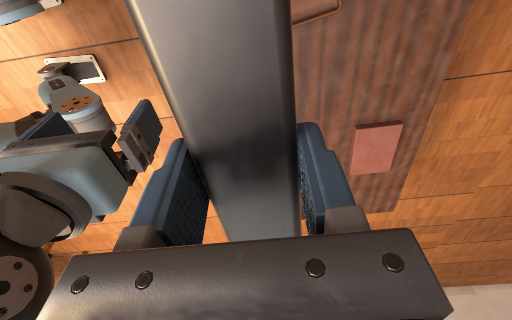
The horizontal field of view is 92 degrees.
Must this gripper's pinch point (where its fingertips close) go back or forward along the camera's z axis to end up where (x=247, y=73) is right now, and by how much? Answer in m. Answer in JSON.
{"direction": "back", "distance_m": 0.047}

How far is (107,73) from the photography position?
113.9cm

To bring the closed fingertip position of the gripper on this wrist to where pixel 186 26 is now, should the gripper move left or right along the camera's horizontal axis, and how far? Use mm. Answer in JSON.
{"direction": "left", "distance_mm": 17}

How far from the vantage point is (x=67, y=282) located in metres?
0.066

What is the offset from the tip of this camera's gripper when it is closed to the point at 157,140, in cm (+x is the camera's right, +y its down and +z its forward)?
(-10.0, -2.0, 12.9)

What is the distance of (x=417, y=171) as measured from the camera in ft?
5.186

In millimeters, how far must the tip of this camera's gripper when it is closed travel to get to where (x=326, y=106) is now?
712

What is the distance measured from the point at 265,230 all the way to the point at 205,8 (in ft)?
0.393

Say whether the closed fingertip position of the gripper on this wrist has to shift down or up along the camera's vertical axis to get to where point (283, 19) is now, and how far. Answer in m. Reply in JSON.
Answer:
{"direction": "up", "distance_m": 0.041}

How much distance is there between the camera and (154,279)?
0.063 m

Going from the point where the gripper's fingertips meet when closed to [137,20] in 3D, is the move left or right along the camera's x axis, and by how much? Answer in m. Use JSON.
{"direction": "left", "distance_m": 0.032}

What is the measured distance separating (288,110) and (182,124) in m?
0.043

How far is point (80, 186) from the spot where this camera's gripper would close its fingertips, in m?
0.135

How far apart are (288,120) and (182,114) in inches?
1.64

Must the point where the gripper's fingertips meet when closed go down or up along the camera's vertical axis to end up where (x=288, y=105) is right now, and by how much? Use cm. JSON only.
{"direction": "up", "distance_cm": 2.0}

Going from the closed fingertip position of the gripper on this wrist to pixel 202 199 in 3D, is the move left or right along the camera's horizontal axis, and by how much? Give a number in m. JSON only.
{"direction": "left", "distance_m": 0.023}

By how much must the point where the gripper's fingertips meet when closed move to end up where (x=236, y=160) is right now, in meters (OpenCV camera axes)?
(-0.005, 0.001, -0.019)

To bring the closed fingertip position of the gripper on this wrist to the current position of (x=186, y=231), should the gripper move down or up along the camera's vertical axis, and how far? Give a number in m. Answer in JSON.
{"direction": "down", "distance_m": 0.030}

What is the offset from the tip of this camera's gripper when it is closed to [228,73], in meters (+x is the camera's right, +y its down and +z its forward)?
(-0.006, -0.029, -0.047)

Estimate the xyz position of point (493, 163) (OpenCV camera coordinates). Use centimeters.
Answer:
(147.7, 2.2, 153.6)
